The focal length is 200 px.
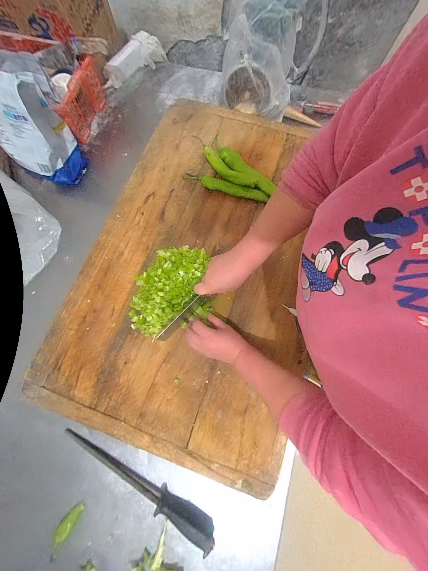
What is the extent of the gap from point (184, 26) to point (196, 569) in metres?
1.743

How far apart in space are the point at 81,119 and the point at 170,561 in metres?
1.178

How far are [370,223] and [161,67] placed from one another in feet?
3.320

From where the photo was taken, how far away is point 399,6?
676 millimetres

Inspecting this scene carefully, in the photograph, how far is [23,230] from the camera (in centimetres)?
53.9

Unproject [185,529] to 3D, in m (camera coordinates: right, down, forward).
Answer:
(-0.056, 0.483, 0.403)

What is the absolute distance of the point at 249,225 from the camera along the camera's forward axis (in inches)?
20.85

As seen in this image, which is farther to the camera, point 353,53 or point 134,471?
point 353,53

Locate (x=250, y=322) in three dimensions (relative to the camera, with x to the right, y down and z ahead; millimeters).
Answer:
(85, 86, 476)

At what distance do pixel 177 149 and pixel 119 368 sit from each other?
0.607 m

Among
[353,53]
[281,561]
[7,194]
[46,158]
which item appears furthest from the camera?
[353,53]

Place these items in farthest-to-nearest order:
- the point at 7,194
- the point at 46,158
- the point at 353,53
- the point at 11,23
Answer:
the point at 353,53
the point at 11,23
the point at 46,158
the point at 7,194

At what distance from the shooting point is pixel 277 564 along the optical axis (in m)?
0.374

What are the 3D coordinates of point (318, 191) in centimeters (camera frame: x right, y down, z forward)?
(15.2, -13.7, 29.7)

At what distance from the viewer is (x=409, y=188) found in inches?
5.81

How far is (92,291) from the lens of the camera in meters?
0.489

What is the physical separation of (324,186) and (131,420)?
548mm

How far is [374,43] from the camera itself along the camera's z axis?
0.761 meters

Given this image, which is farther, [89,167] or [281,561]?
[89,167]

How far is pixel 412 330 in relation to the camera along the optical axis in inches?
5.71

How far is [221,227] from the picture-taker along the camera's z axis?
1.748 feet

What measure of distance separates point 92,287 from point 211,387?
0.364 meters

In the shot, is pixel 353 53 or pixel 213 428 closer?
pixel 213 428
